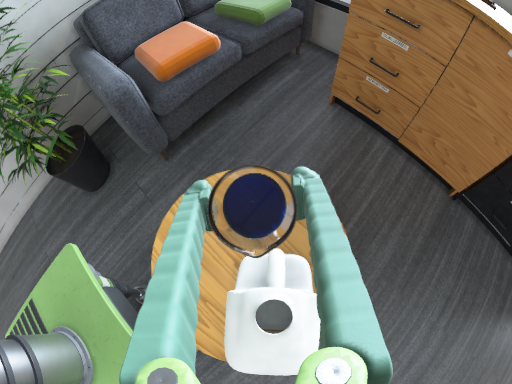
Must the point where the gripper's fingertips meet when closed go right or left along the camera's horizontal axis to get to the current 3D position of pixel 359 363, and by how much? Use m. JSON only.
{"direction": "right", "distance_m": 0.030}

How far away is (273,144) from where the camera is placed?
4.038ft

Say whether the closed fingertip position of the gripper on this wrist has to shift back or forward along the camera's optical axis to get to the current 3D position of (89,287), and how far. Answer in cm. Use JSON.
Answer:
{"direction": "forward", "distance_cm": 26.8}

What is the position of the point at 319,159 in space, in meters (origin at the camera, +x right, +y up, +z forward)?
(0.320, 0.164, 1.182)

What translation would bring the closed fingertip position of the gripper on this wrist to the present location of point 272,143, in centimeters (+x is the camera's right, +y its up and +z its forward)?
(8.8, 25.4, 100.0)

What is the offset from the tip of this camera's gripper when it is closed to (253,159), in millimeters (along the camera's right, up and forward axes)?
(-10, 166, 970)

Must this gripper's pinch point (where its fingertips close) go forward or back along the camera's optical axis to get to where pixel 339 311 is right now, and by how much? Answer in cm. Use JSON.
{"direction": "back", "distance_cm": 16.3}

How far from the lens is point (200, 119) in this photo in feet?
4.358

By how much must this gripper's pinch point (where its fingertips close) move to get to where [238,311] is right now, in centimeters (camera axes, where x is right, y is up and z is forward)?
(-1.9, -14.6, 4.2)

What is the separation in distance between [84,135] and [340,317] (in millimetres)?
1375

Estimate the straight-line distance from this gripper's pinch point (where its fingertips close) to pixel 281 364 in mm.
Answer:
216

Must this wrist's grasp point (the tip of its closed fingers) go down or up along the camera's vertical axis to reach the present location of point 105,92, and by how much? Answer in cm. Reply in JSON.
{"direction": "up", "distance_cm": 34.9}

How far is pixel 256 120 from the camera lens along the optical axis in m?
1.298

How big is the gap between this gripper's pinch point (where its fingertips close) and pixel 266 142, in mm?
1039

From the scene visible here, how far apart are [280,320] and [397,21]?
1041mm

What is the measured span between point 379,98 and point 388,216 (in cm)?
57.0

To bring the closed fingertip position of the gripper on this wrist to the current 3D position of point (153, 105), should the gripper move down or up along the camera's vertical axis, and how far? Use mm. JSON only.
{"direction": "up", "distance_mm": 351}

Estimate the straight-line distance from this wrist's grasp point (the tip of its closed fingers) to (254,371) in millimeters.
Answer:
228

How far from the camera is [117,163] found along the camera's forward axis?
1.258 m

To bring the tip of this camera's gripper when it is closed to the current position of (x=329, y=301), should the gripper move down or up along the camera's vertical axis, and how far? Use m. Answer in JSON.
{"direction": "down", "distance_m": 0.036}
